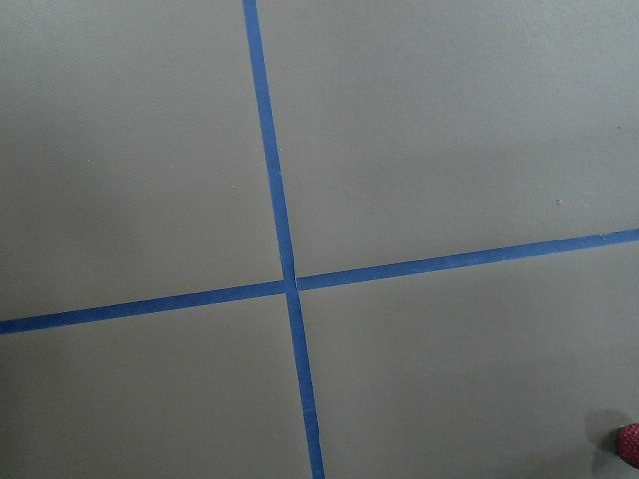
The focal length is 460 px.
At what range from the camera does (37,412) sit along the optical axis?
0.34 meters

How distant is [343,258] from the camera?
343 millimetres

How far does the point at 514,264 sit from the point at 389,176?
11.4 centimetres

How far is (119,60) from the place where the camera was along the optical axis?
34.1 centimetres

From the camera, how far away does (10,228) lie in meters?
0.34

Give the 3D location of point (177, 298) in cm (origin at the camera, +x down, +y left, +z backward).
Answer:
(4.2, 10.5, -34.3)

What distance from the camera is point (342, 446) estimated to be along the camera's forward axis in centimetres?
34.4

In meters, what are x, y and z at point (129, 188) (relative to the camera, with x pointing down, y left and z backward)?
(-0.040, 0.140, -0.342)

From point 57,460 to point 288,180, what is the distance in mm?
270

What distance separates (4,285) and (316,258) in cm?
23.1

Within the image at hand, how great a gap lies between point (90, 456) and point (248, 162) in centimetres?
24.8

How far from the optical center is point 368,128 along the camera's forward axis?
0.34 m

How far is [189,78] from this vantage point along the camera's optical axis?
1.120ft

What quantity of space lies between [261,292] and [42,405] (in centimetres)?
18.3

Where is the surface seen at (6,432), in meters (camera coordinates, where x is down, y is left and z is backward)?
(0.142, 0.233, -0.343)

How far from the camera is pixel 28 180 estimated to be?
341 mm

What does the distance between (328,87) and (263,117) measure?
0.05 meters

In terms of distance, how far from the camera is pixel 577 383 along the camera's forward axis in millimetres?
345
